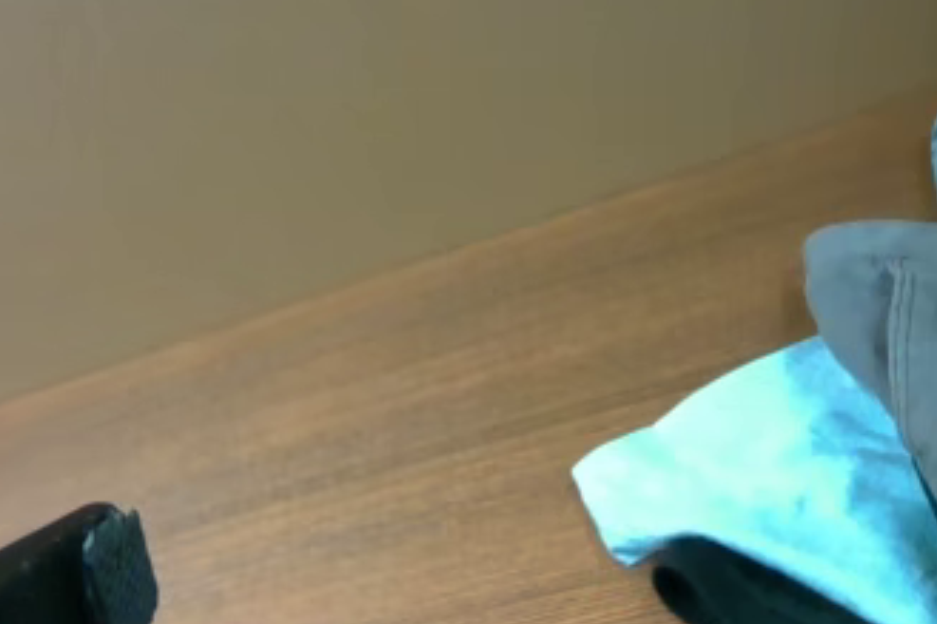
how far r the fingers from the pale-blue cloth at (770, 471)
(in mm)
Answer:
269mm
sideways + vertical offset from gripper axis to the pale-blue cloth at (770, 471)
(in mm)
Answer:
72mm right / 161mm down
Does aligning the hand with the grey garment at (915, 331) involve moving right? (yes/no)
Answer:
Yes
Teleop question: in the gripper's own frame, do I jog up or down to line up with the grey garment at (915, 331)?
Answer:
Down
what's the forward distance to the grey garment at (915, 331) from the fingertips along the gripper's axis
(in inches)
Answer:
7.7in
